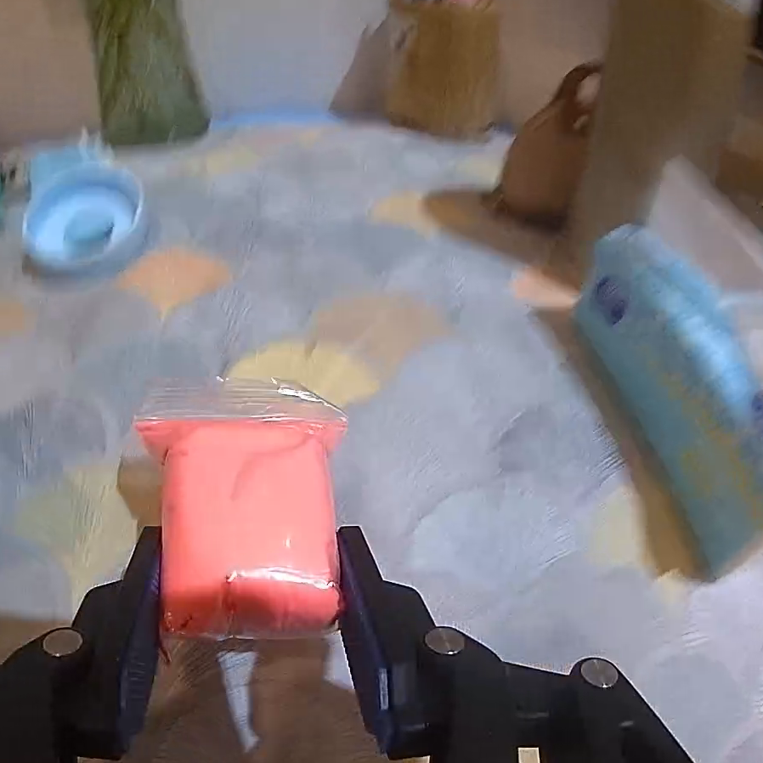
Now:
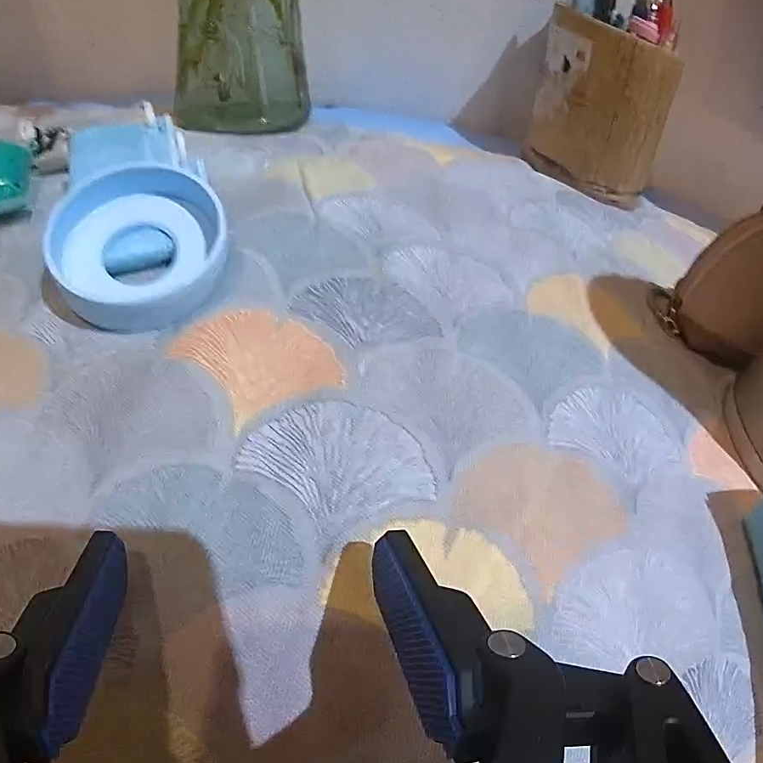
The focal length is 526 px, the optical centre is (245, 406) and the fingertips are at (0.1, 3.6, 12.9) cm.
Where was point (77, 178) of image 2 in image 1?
[38, 187]
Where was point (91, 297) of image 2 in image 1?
[59, 264]
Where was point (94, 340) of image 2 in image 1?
[63, 289]
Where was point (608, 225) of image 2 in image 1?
[452, 155]
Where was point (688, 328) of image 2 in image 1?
[512, 207]
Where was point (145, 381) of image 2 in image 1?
[100, 303]
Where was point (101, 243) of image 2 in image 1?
[62, 229]
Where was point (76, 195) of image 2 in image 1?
[39, 200]
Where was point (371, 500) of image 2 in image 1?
[252, 338]
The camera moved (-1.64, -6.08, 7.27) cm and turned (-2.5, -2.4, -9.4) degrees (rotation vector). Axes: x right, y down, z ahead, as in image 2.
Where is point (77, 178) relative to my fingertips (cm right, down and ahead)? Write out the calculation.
Match in image 1: (38, 187)
Lens distortion: too large to triangulate
Estimated depth ≈ 20.9 cm
Right of the camera ≈ -7.4 cm
Down from the camera ≈ -10.1 cm
Offset = (right, down, depth) - fingertips = (-7.4, -10.1, 20.9) - (0.1, 3.6, 12.9) = (-7.5, -13.7, 8.0) cm
Would closing now pinch that exact spot? no
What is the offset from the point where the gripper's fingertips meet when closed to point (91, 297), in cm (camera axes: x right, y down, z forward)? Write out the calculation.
Match in image 1: (59, 264)
Lens distortion: too large to triangulate
Estimated depth ≈ 16.8 cm
Right of the camera ≈ -5.1 cm
Down from the camera ≈ -3.6 cm
Offset = (right, down, depth) - fingertips = (-5.1, -3.6, 16.8) - (0.1, 3.6, 12.9) = (-5.2, -7.2, 3.9) cm
Would closing now pinch that exact spot? no
